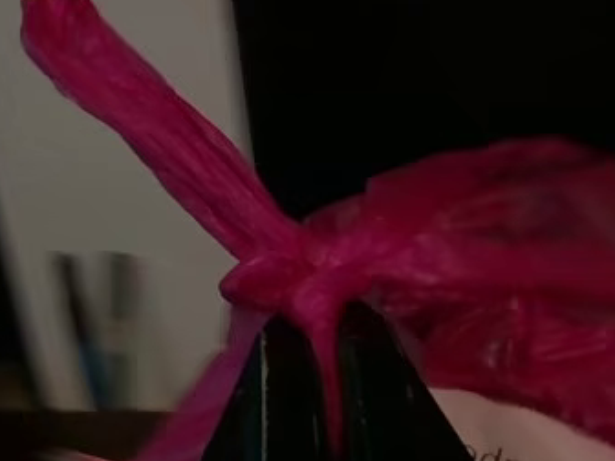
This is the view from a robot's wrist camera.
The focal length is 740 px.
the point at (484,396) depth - 11.3 cm
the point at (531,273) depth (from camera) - 12.2 cm
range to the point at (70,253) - 69.0 cm
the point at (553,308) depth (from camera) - 12.1 cm
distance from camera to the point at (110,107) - 11.3 cm
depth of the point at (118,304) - 68.3 cm
